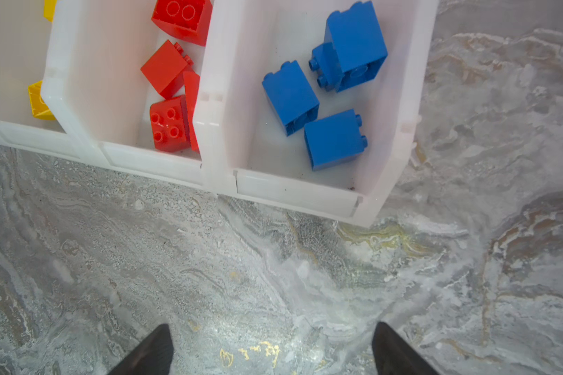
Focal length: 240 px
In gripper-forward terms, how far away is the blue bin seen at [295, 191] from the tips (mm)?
97
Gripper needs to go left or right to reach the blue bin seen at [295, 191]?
right
